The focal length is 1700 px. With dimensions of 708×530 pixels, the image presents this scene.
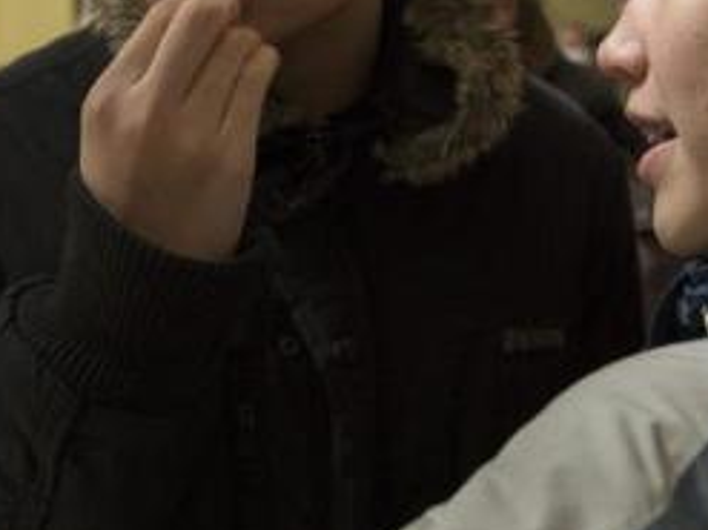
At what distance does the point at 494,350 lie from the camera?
118 cm

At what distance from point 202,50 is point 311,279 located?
0.22 metres

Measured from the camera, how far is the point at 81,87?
1155 mm

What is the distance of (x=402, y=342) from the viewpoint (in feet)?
3.81

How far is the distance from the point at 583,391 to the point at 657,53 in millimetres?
222

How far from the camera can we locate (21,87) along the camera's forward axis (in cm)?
115

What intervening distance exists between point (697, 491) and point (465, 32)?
68 centimetres

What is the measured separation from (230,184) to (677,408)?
39 cm

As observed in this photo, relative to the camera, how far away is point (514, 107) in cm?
120

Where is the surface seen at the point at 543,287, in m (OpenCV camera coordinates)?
(0.13, 0.02, 1.22)

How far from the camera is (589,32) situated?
244 inches

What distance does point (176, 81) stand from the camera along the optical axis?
93 cm

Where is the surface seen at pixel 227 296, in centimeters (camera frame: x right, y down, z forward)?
(-7, 2, 90)

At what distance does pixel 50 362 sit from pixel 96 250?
0.22ft

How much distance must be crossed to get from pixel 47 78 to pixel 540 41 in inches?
56.3

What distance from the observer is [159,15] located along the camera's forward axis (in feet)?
3.23

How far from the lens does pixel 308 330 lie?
3.61 feet

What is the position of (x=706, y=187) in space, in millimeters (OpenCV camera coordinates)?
(162, -36, 805)
